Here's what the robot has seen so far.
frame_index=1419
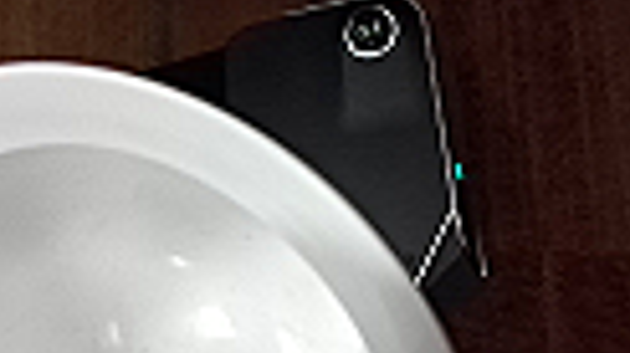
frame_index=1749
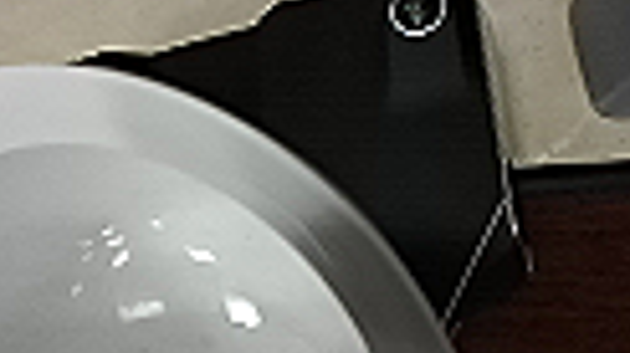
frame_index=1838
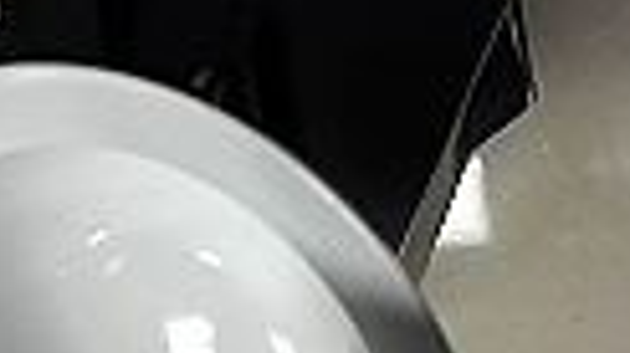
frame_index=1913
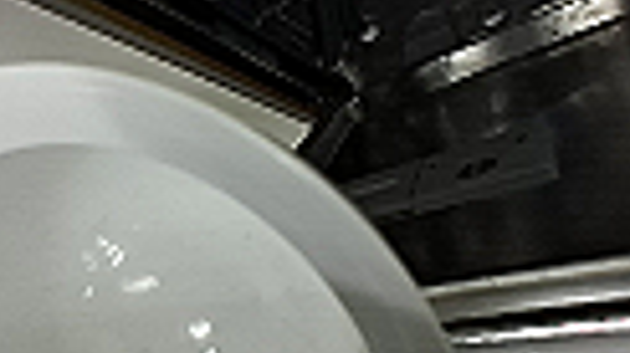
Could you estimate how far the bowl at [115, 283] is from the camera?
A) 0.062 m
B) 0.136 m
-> B) 0.136 m
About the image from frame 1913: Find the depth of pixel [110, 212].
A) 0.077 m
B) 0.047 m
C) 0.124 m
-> C) 0.124 m
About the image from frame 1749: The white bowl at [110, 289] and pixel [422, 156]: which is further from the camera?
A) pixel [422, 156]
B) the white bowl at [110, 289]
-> A) pixel [422, 156]
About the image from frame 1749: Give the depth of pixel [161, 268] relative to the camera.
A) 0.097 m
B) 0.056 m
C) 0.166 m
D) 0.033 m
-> C) 0.166 m
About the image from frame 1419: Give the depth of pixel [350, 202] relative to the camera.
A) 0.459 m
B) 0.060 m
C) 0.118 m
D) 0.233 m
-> A) 0.459 m
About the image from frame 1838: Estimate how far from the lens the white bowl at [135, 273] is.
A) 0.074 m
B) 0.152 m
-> B) 0.152 m
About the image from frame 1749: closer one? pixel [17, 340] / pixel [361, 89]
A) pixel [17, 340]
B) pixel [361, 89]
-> A) pixel [17, 340]
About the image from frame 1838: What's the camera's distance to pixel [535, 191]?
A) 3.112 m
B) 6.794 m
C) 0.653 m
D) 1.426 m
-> C) 0.653 m
